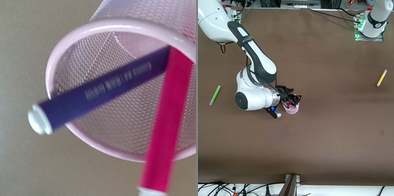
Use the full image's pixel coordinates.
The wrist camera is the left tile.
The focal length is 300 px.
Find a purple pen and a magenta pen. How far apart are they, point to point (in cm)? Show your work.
Purple pen: at (106, 87), depth ≈ 15.0 cm
Magenta pen: at (166, 132), depth ≈ 14.9 cm
Difference in the image plane ≈ 3.7 cm
Depth difference = 15.0 − 14.9 = 0.1 cm
Total distance = √(difference in the image plane² + depth difference²) = √(3.7² + 0.1²) = 3.7 cm
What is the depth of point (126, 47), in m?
0.219
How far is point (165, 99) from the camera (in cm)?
15.2
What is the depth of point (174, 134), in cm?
15.0
